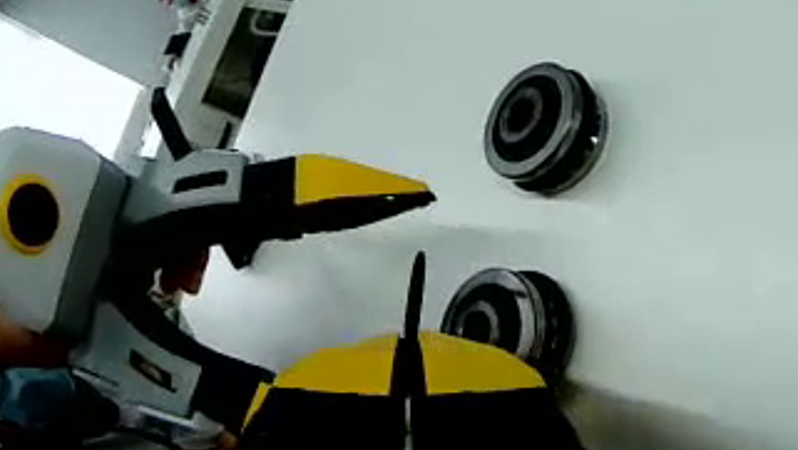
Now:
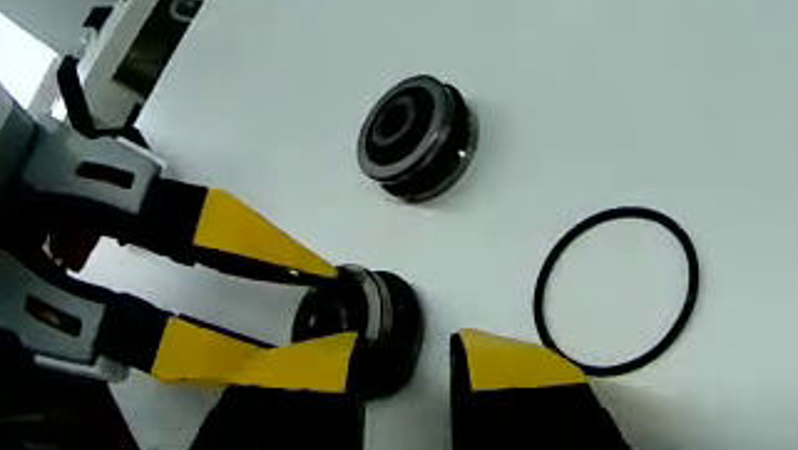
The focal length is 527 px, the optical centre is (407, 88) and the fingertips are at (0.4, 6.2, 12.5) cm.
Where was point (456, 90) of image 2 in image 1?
[579, 75]
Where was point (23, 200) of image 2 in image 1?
[124, 234]
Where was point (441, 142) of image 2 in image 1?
[574, 131]
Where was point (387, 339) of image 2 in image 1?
[544, 344]
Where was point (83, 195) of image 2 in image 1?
[183, 207]
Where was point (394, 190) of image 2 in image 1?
[529, 186]
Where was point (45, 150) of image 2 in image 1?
[139, 191]
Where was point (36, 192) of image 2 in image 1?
[135, 224]
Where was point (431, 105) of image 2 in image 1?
[557, 94]
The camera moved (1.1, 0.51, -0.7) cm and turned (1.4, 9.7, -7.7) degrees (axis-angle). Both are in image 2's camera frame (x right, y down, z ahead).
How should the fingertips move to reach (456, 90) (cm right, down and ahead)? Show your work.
Match in image 1: (579, 75)
Lens distortion: too large to triangulate
Depth ≈ 18.4 cm
Right of the camera = (x − centre x) × depth ÷ focal length = (456 − 407) × 18.4 ÷ 527 = 1.7 cm
Down from the camera = (y − centre y) × depth ÷ focal length = (90 − 88) × 18.4 ÷ 527 = 0.1 cm
Offset = (right, down, depth) − fingertips = (1.7, 0.1, 18.4) − (0.4, 6.2, 12.5) = (1.3, -6.1, 5.9) cm
If I closed now, would that point be between the fingertips? no
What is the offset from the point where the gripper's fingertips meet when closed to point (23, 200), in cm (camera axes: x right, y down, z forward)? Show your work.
Match in image 1: (124, 234)
Lens distortion: too large to triangulate
Depth ≈ 15.3 cm
Right of the camera ≈ -14.1 cm
Down from the camera ≈ 4.1 cm
Offset = (right, down, depth) − fingertips = (-14.1, 4.1, 15.3) − (0.4, 6.2, 12.5) = (-14.5, -2.1, 2.8) cm
If I closed now, would that point be between the fingertips? no
